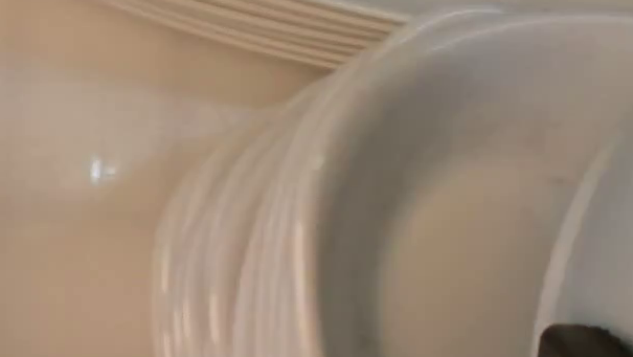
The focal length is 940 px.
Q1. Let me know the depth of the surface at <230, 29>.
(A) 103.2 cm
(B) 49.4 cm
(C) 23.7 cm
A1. C

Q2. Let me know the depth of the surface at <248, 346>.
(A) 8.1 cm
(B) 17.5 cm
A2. B

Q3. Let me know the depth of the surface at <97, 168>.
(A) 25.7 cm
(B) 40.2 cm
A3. A

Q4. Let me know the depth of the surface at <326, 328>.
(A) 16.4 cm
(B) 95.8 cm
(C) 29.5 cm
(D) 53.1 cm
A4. A

